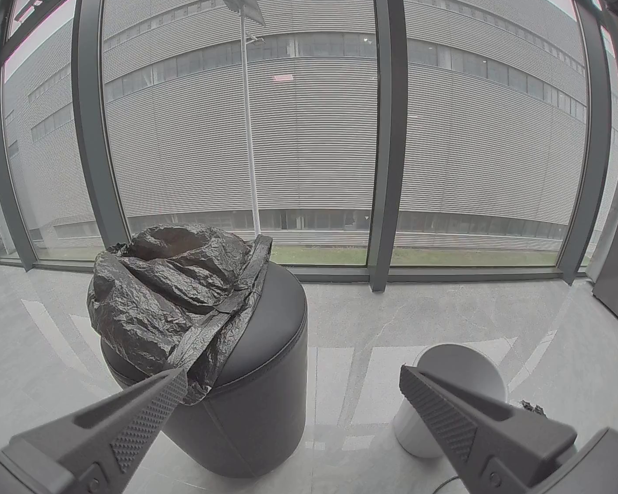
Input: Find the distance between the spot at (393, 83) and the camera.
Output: ~16.7 inches
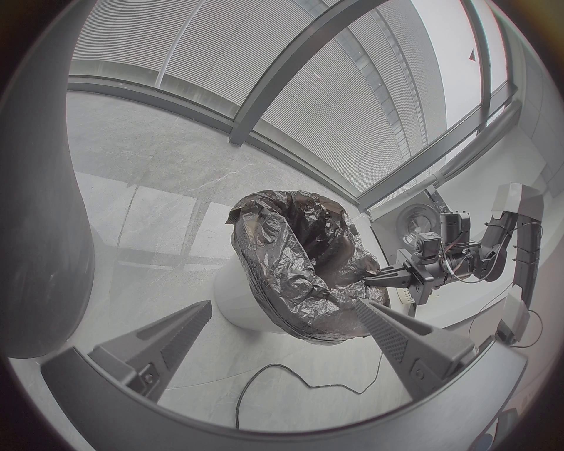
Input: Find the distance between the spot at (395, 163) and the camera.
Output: ~46.2 inches
